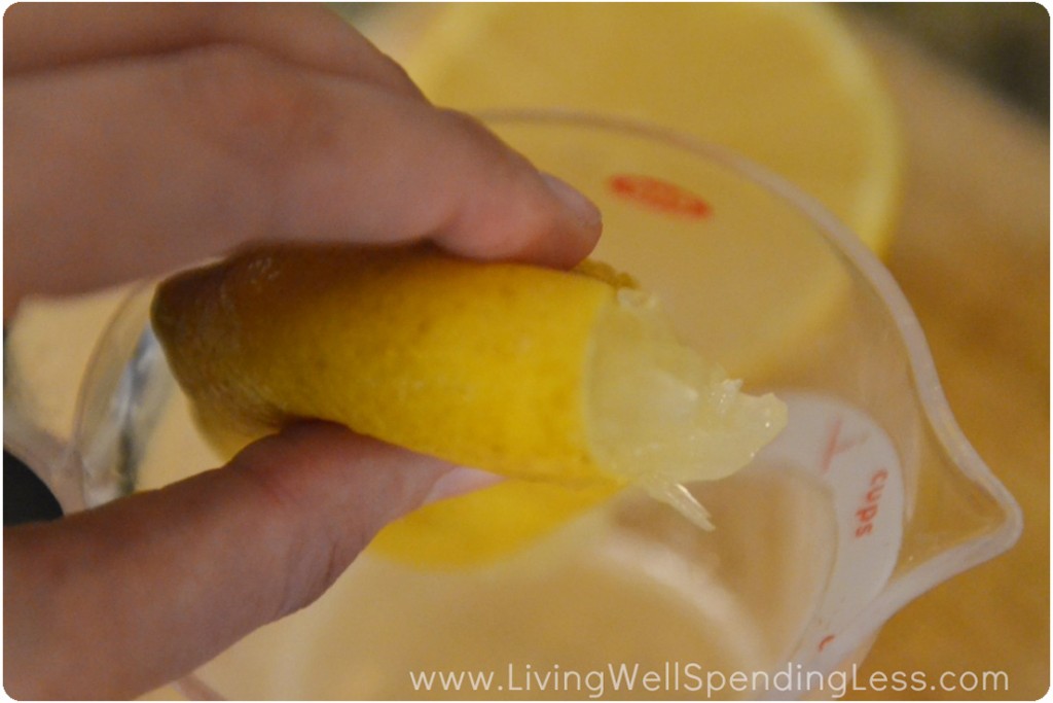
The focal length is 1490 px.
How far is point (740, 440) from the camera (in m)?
0.167
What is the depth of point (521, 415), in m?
0.153
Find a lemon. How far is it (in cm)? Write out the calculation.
Pixel: (463, 382)
Opposite edges: (151, 313), (768, 440)
Size in pixels = √((768 - 151)² + (440 - 313)²) = 630 px
Physical size ≈ 6.8 cm
Depth = focal length × physical size / size in pixels = 1490 × 6.8 / 630 = 16.1 cm
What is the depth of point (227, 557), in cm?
16.2
